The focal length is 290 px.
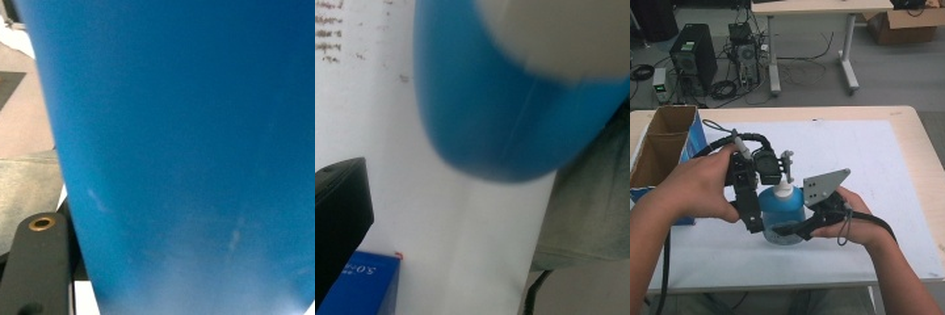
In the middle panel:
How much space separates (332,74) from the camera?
0.263 meters

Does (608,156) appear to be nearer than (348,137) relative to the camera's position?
No

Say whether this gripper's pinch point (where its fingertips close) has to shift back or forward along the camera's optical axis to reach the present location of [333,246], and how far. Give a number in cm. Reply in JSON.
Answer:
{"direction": "back", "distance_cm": 3.5}

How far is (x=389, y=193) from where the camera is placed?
29.2 cm

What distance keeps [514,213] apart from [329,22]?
0.814ft

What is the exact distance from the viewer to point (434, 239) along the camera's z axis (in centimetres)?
30.4

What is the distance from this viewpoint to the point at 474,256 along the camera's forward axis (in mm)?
309

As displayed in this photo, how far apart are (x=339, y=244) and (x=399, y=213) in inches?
8.81

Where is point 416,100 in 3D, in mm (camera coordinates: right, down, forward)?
(-52, -53, 268)

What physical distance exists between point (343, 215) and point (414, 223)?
22.7 cm

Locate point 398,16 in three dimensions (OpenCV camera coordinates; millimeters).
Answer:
(-65, -124, 250)

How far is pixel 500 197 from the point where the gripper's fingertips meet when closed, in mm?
183

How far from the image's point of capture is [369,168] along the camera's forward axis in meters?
0.286

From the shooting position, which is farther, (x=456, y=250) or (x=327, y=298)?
(x=456, y=250)

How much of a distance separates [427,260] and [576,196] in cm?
25.2

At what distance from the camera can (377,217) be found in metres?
0.299

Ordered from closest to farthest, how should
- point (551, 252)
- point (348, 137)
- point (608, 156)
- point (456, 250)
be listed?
1. point (348, 137)
2. point (456, 250)
3. point (608, 156)
4. point (551, 252)

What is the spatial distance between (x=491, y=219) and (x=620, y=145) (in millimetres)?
247

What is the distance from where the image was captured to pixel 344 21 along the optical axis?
252 mm

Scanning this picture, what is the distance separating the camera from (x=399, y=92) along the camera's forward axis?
0.266 m

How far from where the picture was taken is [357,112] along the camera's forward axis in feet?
0.892

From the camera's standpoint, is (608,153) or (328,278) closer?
(328,278)

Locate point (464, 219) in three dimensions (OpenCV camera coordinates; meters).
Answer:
(-0.009, 0.065, 0.298)

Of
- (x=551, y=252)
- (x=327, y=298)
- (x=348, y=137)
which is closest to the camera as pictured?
(x=327, y=298)

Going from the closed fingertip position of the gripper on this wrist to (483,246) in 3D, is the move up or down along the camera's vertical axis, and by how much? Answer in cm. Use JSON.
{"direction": "down", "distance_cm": 8.9}

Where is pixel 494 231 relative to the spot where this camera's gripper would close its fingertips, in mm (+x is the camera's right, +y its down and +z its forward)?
(9, 72, 189)

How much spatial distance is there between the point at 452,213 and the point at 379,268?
0.299 feet
